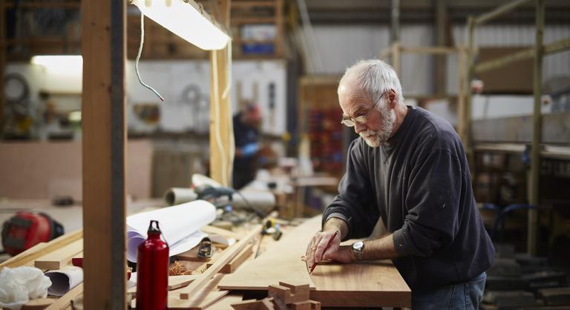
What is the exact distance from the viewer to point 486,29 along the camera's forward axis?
38.7 feet

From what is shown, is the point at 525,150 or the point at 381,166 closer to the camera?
the point at 381,166

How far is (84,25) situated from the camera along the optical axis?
1454mm

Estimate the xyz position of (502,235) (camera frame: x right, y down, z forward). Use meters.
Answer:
(2.37, 0.87, 5.14)

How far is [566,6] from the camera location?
1164 cm

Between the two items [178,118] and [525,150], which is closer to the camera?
[525,150]

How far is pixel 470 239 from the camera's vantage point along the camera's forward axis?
6.82ft

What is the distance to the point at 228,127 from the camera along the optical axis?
147 inches

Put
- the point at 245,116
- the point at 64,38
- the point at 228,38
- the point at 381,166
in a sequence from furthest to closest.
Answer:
the point at 64,38 > the point at 245,116 > the point at 228,38 > the point at 381,166

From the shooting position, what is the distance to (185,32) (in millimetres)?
2342

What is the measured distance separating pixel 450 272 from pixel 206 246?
1155 millimetres

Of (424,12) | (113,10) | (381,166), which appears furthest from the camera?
(424,12)

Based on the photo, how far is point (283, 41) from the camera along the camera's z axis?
32.4 feet

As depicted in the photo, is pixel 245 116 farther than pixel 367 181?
Yes

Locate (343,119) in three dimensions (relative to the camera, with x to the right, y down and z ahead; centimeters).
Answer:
(29, -18, 232)

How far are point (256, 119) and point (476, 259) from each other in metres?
5.73

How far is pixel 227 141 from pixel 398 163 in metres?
1.86

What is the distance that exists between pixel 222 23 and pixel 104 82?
1.49 meters

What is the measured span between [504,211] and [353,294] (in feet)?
11.7

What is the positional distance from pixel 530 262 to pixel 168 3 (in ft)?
14.0

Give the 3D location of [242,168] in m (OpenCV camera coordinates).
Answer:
(-0.71, 0.23, 7.86)

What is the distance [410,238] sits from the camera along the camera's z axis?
1952 mm

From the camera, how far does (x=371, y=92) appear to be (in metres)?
2.12
